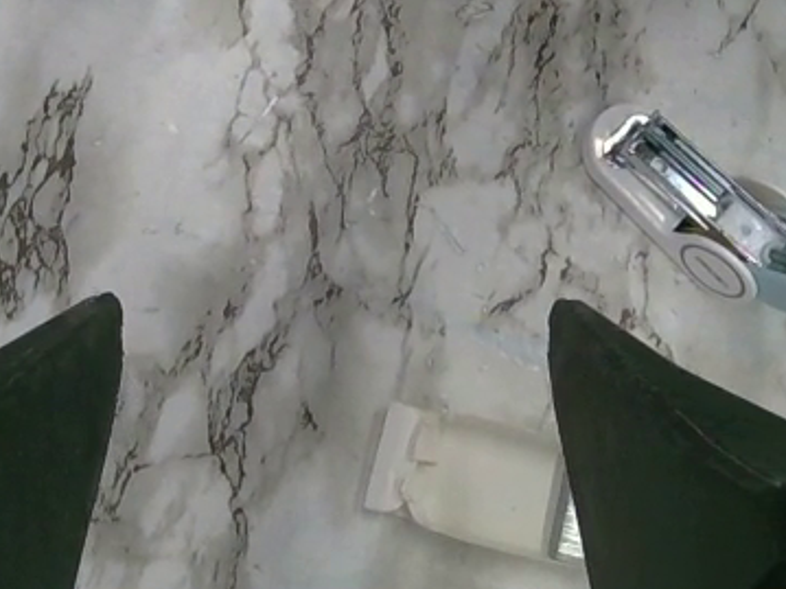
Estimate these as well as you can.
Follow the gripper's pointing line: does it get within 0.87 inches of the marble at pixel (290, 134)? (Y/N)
N.
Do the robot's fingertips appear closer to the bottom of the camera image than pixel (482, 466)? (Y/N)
N.
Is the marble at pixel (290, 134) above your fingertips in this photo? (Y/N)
Y.
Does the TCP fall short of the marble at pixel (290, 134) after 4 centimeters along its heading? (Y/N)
Y.
